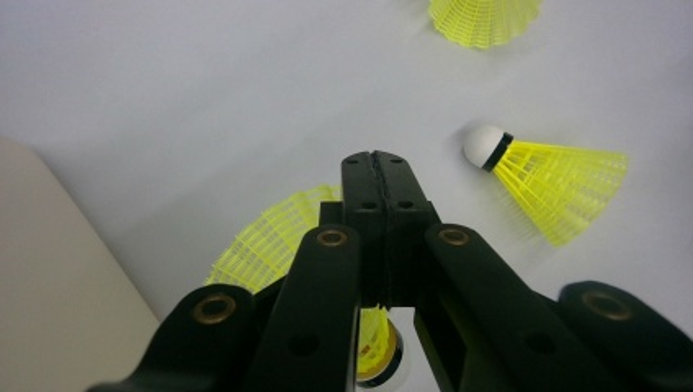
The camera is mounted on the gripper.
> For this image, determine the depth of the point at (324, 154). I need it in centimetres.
About 22.7cm.
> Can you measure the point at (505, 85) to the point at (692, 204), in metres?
About 0.159m.
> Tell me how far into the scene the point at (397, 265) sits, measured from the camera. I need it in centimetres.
About 8.9cm.
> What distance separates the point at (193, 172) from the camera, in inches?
About 8.6in.
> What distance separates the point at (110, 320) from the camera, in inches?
About 6.0in.
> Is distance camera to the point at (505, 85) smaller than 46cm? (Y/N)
Y.
